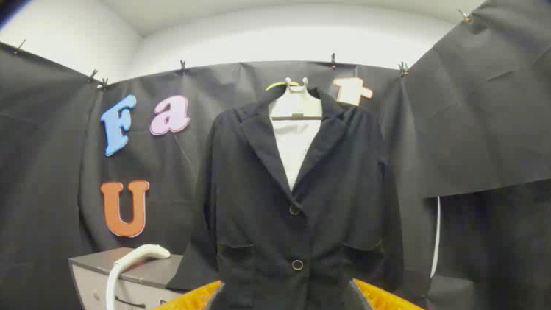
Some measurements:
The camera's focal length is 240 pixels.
(1) Please tell me the depth of the surface at 307,30 as seen from the camera. Use inches. Digits only.
Solution: 45.1
(2) How far off is the surface at 287,65 from the surface at 150,241 in inches? Digits only.
Solution: 41.4
(3) Quick sanity check: the surface at 206,109 more than 27 in out from the camera?
Solution: Yes.
(4) Is the surface at 493,162 out past 40 in from the camera?
Solution: No.
(5) How far does the surface at 425,231 lie from the point of view of this shot in inches? Digits only.
Solution: 30.9
